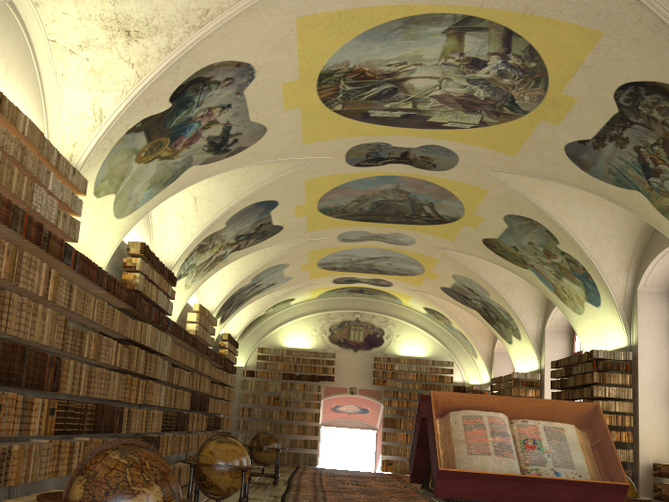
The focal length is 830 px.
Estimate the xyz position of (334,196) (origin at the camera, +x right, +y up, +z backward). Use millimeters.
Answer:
(-20, 1369, -21159)

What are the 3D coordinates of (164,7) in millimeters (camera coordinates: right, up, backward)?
(-2209, 3165, -10725)

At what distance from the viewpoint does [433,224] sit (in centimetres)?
2330

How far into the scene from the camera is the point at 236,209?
1945 cm

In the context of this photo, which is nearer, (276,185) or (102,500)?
(102,500)

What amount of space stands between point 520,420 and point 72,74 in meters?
8.15

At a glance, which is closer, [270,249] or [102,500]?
[102,500]

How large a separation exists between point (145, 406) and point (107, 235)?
6327 millimetres

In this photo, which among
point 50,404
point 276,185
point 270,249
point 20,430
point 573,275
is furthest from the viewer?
point 270,249

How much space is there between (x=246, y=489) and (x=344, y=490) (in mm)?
10072

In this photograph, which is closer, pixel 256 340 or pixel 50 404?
pixel 50 404

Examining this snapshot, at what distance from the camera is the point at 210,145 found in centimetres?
1497

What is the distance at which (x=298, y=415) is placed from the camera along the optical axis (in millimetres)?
35442

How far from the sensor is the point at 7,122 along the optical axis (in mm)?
8771

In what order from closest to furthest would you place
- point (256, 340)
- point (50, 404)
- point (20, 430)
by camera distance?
1. point (20, 430)
2. point (50, 404)
3. point (256, 340)

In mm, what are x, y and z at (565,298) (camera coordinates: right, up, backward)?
(6079, -1255, -22504)

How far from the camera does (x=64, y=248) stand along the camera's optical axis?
1091 centimetres

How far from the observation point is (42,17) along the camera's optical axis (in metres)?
10.6

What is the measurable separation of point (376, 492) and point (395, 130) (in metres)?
11.0

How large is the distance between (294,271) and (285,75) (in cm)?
1676

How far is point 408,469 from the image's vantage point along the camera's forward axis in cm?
3463

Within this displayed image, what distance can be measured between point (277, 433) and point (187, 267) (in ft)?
56.1

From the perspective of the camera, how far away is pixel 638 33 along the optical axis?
11379 millimetres
